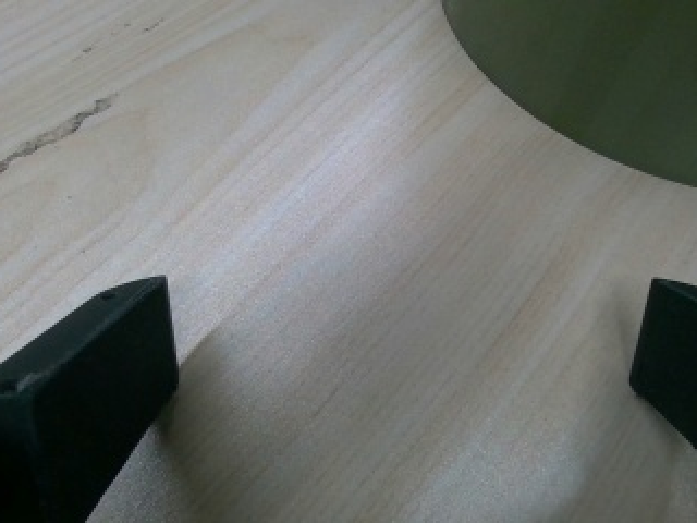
<question>depth of point <382, 386>
A. 9.6 cm B. 5.8 cm</question>
<answer>A</answer>
<question>Tell me which of point <22, 236> and point <157, 290> is more distant from the lens.
A. point <22, 236> B. point <157, 290></question>
<answer>A</answer>
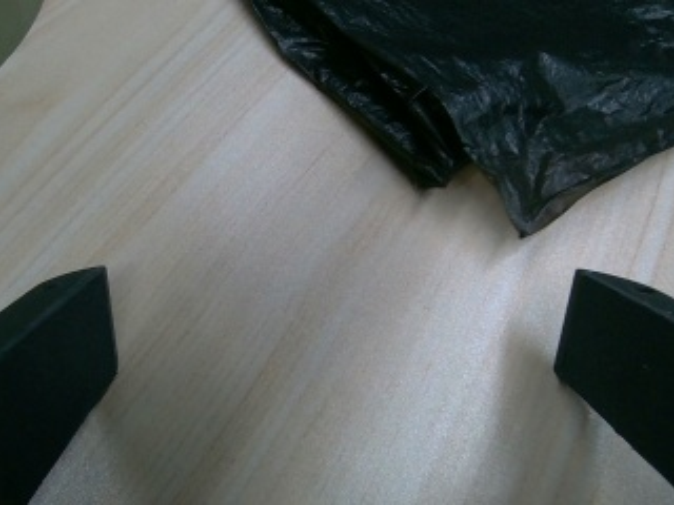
<question>depth of point <224, 247>
A. 44.6 cm B. 10.7 cm C. 21.8 cm D. 5.2 cm</question>
<answer>B</answer>
<question>Tell me which of point <487, 423> and point <159, 74> is more distant from the lens.
A. point <159, 74> B. point <487, 423></question>
<answer>A</answer>
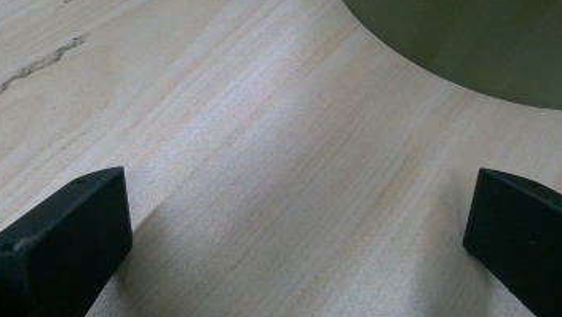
<question>depth of point <409, 273>
A. 9.5 cm B. 43.1 cm C. 20.2 cm D. 4.4 cm</question>
<answer>A</answer>
<question>Tell me which of point <340, 297> and point <24, 0> is more distant from the lens.
A. point <340, 297> B. point <24, 0></question>
<answer>B</answer>
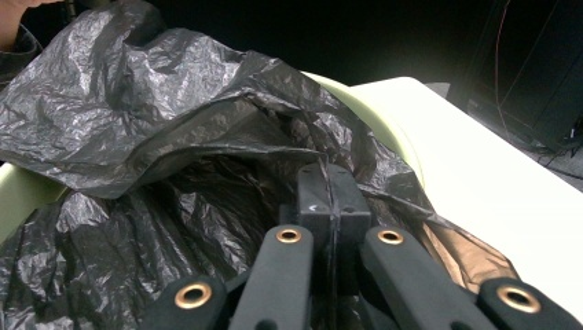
<question>depth of point <293, 278>
A. 5.7 cm B. 8.8 cm C. 13.6 cm</question>
<answer>A</answer>
<question>Tell me which of point <407, 112> and point <569, 150> is more distant from the lens.
A. point <569, 150> B. point <407, 112></question>
<answer>A</answer>
